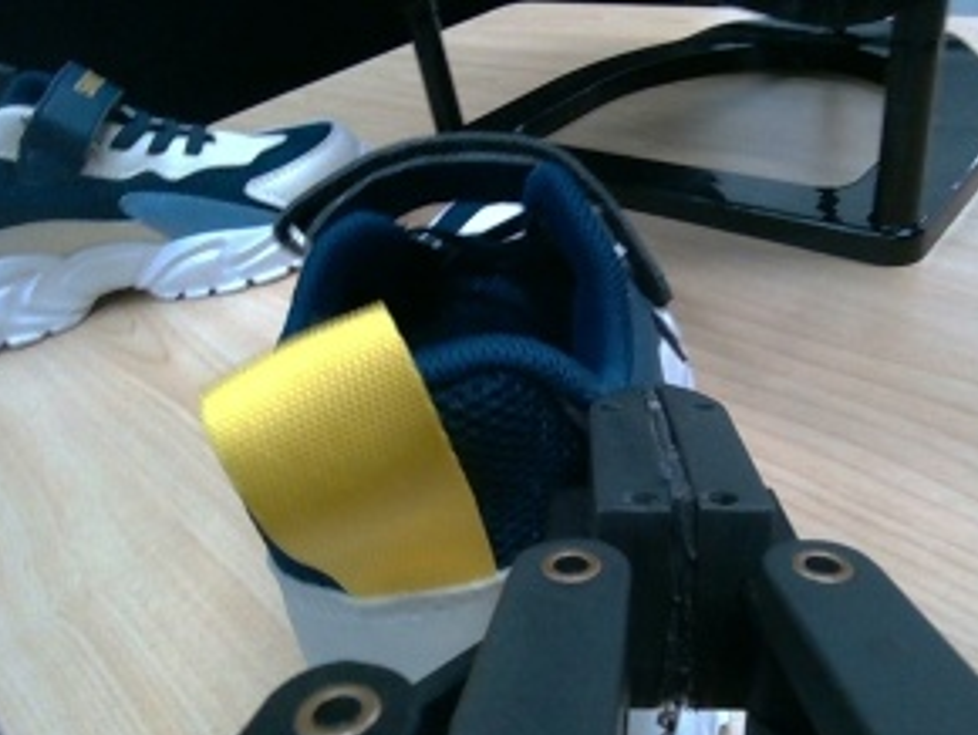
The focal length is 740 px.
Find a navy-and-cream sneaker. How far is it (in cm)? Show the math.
Position in the image: (55, 203)
Endpoints: (93, 71), (131, 287)
Size in the image = sqrt((131 - 93)^2 + (287 - 71)^2) = 219 px
Real size ≈ 9.1 cm
Distance = focal length * real size / size in the image = 740 * 9.1 / 219 = 30.7 cm
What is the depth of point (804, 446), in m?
0.209
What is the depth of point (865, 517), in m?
0.187
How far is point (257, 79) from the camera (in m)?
1.064
